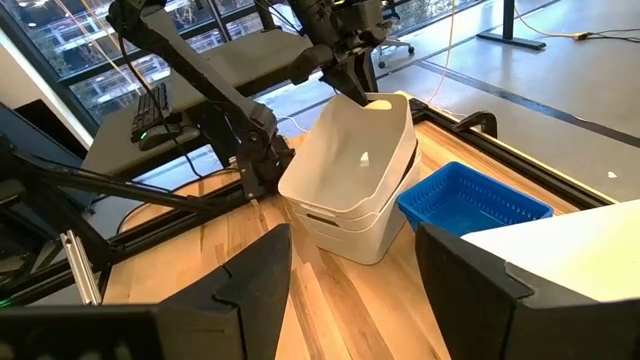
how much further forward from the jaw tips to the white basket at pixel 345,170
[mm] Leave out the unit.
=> 424
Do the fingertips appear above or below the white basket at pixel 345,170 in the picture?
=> below
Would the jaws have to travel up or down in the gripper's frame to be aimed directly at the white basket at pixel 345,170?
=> down
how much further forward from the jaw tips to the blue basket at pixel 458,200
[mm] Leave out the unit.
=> 369
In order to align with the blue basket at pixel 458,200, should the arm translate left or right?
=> right
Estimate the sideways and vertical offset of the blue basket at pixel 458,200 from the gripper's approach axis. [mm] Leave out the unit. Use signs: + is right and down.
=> [196, 154]
